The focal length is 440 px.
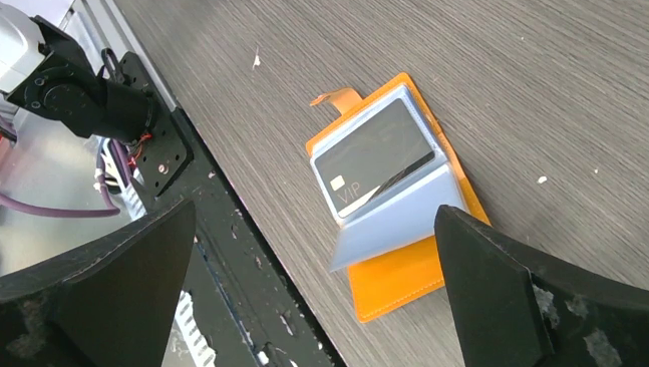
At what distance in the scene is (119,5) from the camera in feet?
1.92

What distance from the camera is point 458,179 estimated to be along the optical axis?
11.23 inches

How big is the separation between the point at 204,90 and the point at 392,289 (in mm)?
298

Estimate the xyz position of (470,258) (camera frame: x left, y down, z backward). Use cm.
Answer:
(-3.9, 2.0, -11.6)

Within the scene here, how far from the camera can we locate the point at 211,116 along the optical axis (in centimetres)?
44.7

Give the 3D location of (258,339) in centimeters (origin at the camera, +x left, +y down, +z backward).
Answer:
(5.6, 13.2, -37.4)

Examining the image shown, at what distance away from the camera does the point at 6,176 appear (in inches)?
27.29

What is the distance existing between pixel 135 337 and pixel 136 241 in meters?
0.02

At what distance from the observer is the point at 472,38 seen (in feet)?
1.00

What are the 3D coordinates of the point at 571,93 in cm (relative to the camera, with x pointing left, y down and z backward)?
(-15.3, -5.6, -26.7)

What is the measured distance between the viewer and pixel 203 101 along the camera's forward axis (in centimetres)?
45.6

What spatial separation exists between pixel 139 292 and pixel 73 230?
529mm

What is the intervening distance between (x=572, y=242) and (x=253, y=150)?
10.55 inches

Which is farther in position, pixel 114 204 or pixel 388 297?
pixel 114 204

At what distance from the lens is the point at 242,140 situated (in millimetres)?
417

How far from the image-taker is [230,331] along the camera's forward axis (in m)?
0.39

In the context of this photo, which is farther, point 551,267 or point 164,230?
point 164,230

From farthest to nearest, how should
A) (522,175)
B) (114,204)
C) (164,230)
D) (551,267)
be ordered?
(114,204) > (522,175) > (164,230) > (551,267)

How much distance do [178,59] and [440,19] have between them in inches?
12.21

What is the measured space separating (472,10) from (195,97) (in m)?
0.29

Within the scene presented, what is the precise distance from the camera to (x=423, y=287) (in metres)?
0.27

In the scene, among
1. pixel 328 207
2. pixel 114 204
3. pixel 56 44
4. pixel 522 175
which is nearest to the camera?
pixel 522 175

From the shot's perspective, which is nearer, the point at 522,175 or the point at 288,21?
the point at 522,175
